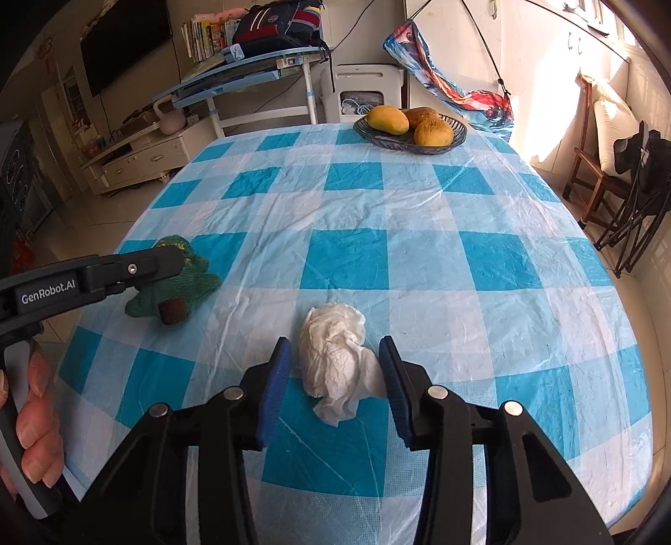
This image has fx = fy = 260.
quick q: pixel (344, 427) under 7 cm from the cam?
no
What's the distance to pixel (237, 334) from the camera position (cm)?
Somewhere near 14.0 cm.
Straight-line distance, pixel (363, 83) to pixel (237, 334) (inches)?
Straight line: 45.2 in.
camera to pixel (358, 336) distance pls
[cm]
12.1 cm, roughly.
